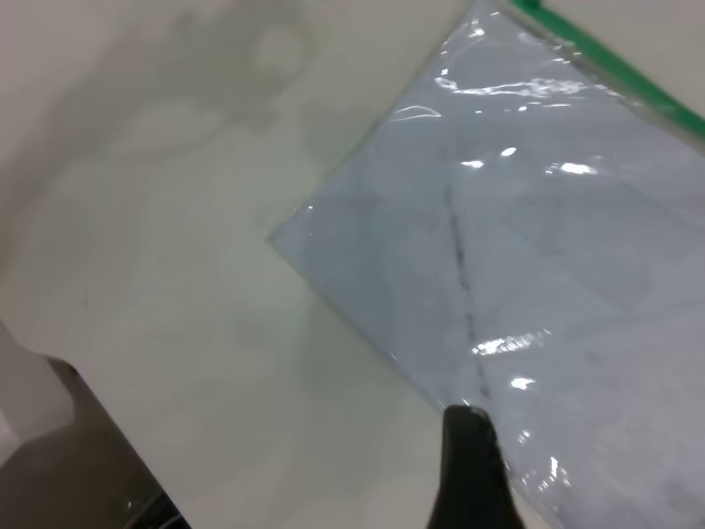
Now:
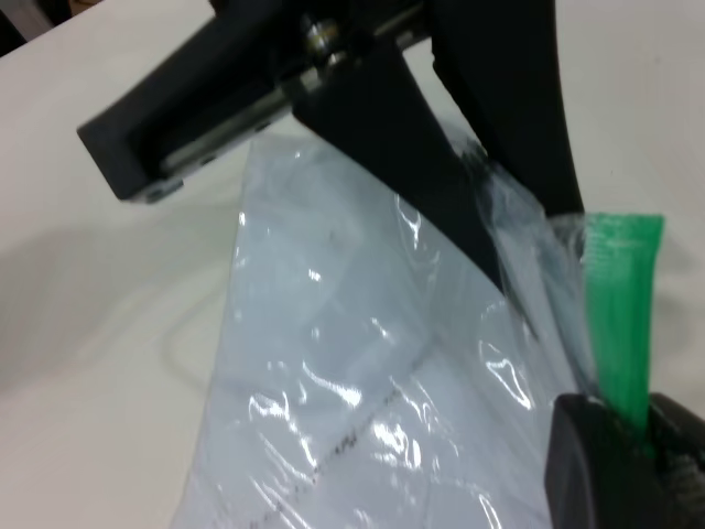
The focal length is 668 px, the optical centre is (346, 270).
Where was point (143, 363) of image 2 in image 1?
[233, 167]
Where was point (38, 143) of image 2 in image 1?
[64, 69]
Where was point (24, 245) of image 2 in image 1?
[99, 135]
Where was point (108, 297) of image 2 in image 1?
[185, 142]
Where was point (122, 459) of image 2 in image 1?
[248, 219]
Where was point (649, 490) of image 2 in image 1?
on the gripper
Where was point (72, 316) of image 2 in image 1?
[165, 162]
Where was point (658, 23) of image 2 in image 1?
out of view
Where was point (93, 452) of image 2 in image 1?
[226, 224]
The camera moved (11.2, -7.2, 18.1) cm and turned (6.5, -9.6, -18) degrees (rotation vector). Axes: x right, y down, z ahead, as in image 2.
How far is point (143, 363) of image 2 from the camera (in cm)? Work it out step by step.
Match in image 1: (233, 167)
Lens distortion: small
Corrected for the turn = (233, 167) rotated by (-6.5, 9.6, 18) degrees = (370, 231)
Disparity in x = 370 − 143 = 227 px
Pixels from centre = 370 − 346 = 24 px
Depth = (focal length × move right − pixels from centre × move ahead) ÷ disparity = (668 × 11.2 − 24 × 18.1) ÷ 227 = (7481.6 − 434.4) ÷ 227 = 7047.2 ÷ 227 = 31.0 cm
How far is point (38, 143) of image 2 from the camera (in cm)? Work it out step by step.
Match in image 1: (64, 69)
Lens distortion: small
Corrected for the turn = (64, 69) rotated by (-6.5, 9.6, 18) degrees = (251, 101)
Disparity in x = 251 − 38 = 213 px
Pixels from centre = 251 − 346 = -95 px
Depth = (focal length × move right − pixels from centre × move ahead) ÷ disparity = (668 × 11.2 − (-95) × 18.1) ÷ 213 = (7481.6 − (-1719.5)) ÷ 213 = 9201.1 ÷ 213 = 43.2 cm
